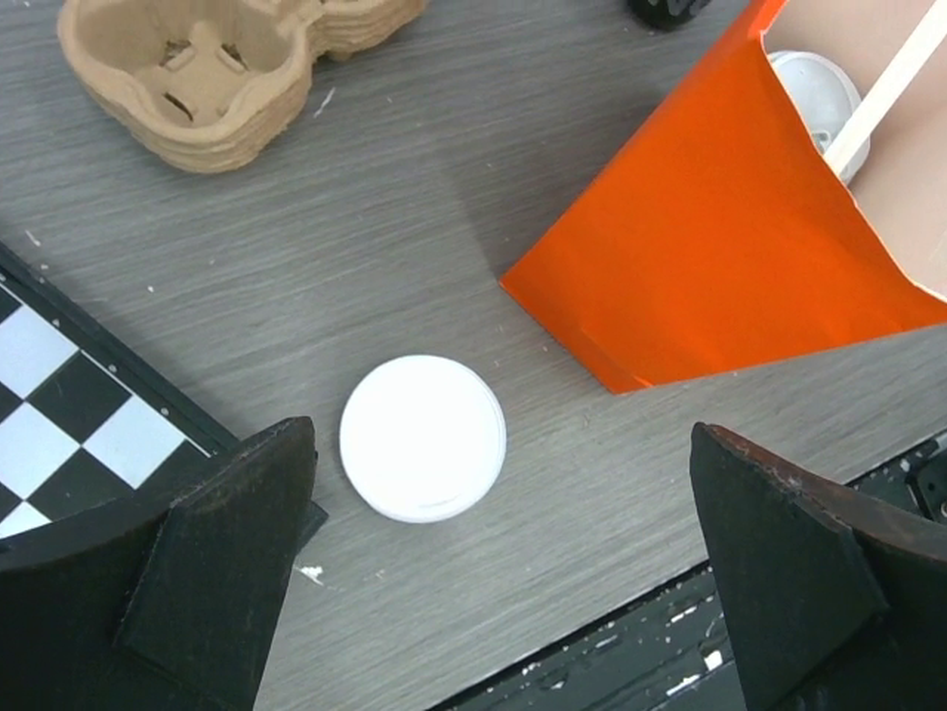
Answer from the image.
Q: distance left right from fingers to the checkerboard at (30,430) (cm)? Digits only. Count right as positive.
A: -24.4
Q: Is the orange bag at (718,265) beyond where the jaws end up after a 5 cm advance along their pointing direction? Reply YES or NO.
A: YES
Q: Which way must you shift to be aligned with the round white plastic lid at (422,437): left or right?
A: left
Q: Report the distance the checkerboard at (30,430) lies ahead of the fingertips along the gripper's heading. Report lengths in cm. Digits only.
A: 9.8
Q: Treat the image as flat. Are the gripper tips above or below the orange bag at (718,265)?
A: below
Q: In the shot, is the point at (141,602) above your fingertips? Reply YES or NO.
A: NO
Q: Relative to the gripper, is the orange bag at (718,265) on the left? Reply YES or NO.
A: NO
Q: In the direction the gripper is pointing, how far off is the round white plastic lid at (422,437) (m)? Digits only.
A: 0.112
